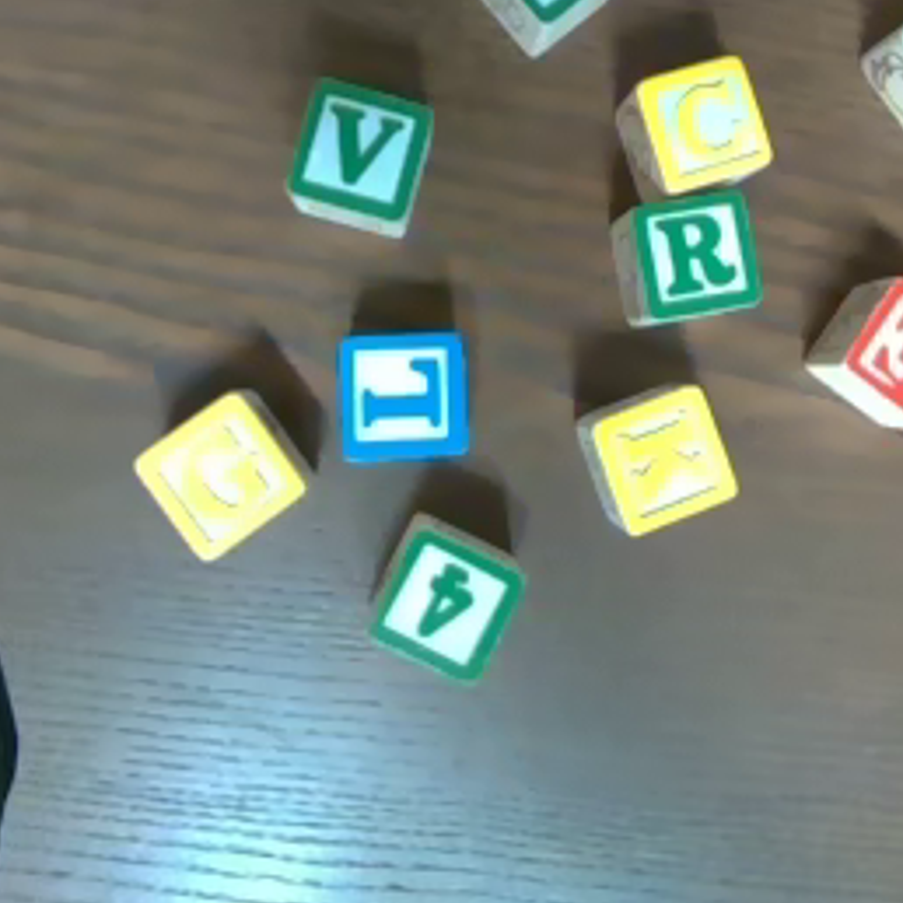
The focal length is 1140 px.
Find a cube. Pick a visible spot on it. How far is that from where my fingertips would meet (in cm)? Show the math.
Where the fingertips would meet: at (544, 705), depth: about 9.5 cm
Cube: at (222, 474), depth: about 27.0 cm
Ahead = object depth - fingertip depth = 27.0 - 9.5 = 17.5 cm
Right of the fingertips: about -7.9 cm
Down from the fingertips: about 0.7 cm
Straight-line distance = sqrt(ahead^2 + right^2 + down^2) = sqrt(17.5^2 + (-7.9)^2 + 0.7^2) = 19.2 cm
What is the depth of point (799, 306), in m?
0.323
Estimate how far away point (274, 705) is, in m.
0.297
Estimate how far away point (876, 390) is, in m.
0.294
